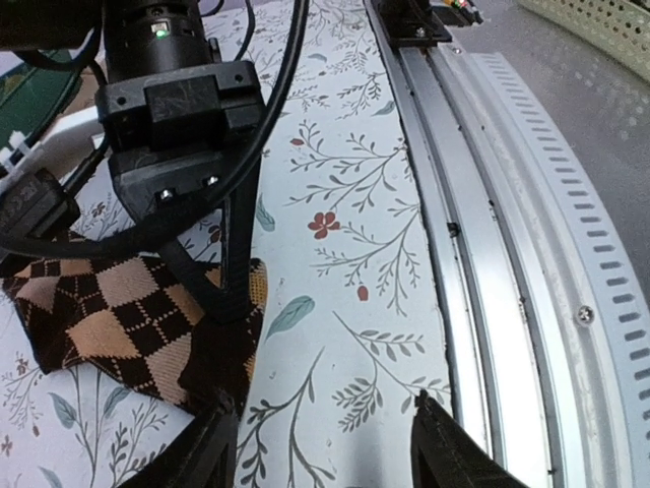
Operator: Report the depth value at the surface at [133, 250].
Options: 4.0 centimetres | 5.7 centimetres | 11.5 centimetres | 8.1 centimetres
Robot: 8.1 centimetres
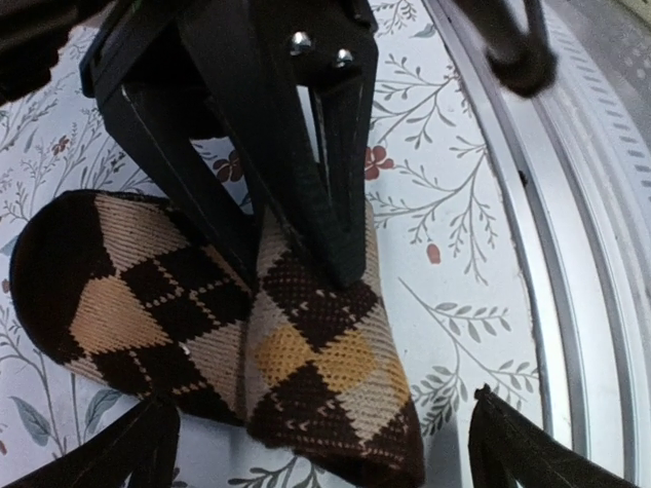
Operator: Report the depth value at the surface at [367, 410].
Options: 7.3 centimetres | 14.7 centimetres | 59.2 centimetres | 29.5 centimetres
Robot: 7.3 centimetres
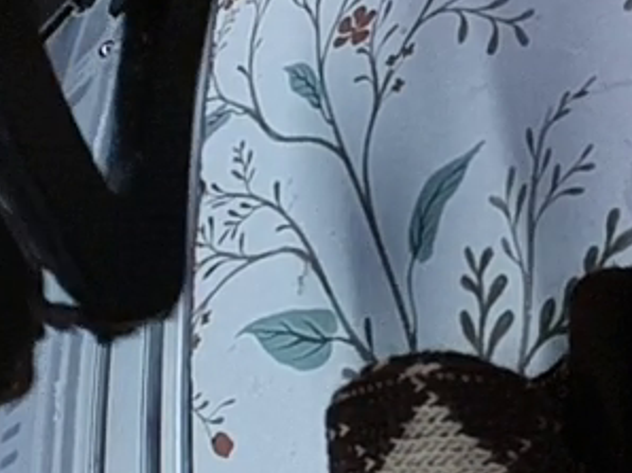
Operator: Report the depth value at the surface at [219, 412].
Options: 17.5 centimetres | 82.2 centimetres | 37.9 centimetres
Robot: 17.5 centimetres
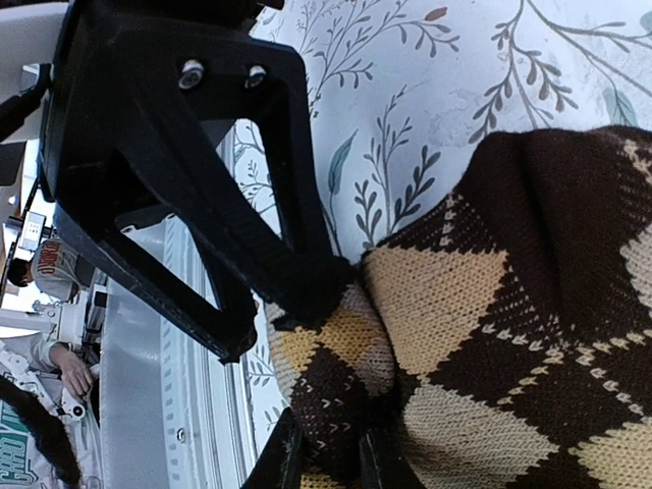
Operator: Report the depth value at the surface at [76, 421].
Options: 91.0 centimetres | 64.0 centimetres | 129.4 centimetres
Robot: 64.0 centimetres
